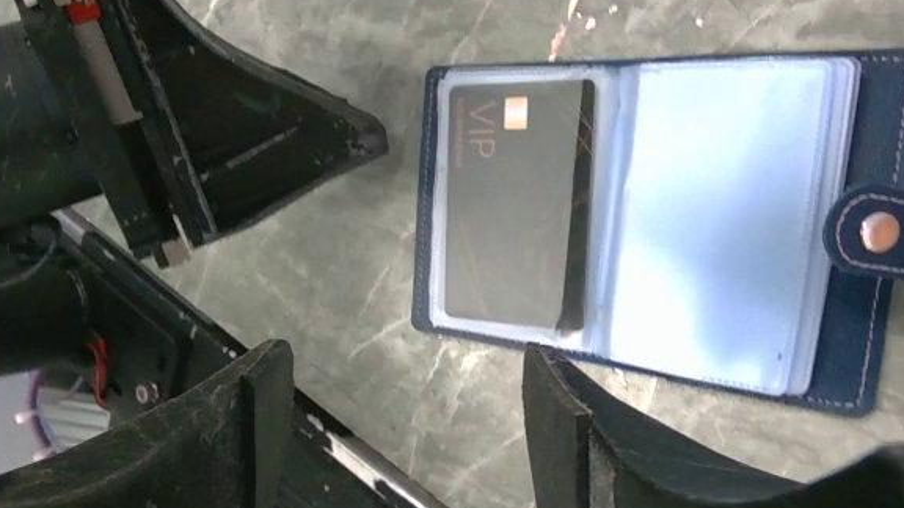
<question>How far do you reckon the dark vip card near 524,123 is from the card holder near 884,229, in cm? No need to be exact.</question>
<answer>about 12 centimeters</answer>
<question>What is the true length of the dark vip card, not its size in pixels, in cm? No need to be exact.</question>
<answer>about 9 centimeters</answer>
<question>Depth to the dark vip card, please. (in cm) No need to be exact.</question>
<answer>about 25 centimeters</answer>
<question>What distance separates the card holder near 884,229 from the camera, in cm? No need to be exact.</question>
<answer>about 16 centimeters</answer>
